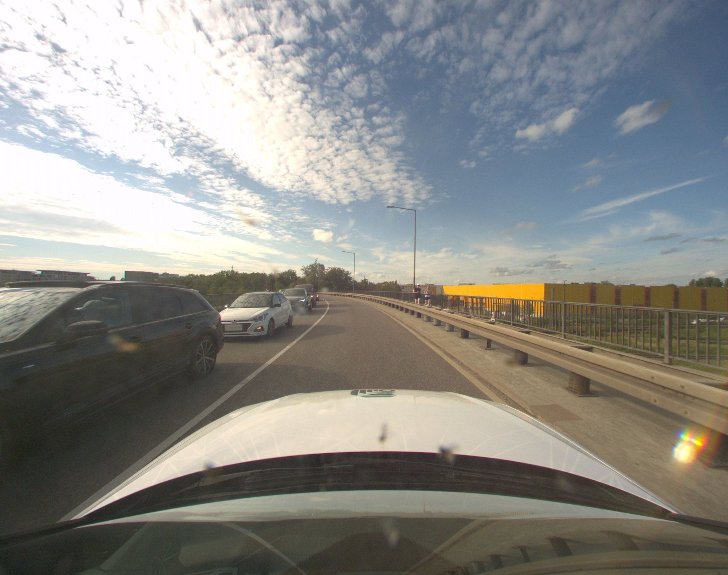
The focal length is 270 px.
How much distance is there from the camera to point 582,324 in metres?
6.89

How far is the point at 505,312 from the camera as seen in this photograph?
34.0ft

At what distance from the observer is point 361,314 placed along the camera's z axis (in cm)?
1590

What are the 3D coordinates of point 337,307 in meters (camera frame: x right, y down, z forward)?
(-2.62, 1.73, 22.68)

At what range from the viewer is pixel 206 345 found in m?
4.96

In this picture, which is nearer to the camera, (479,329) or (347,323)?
(479,329)

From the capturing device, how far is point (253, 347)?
736 cm

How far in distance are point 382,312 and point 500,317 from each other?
25.6ft

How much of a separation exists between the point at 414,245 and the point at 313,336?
1771 centimetres

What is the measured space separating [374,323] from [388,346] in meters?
4.72

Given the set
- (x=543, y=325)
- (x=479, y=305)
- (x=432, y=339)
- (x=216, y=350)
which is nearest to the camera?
(x=216, y=350)

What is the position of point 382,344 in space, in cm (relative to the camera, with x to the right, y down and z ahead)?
(36, 156, 733)

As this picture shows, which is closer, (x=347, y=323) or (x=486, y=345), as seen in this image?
(x=486, y=345)

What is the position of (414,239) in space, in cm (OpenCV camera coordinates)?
(411, -416, 2463)

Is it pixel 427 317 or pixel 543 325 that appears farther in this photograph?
pixel 427 317

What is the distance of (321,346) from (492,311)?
771 centimetres

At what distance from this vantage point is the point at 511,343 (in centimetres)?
470

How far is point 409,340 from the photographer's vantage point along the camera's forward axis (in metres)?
7.83

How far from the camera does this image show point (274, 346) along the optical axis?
7.35 meters

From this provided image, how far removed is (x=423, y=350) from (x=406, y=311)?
353 inches

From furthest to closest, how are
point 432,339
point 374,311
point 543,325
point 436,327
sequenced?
point 374,311
point 436,327
point 543,325
point 432,339

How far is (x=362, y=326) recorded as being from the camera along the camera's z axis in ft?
35.7

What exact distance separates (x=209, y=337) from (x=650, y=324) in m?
8.31
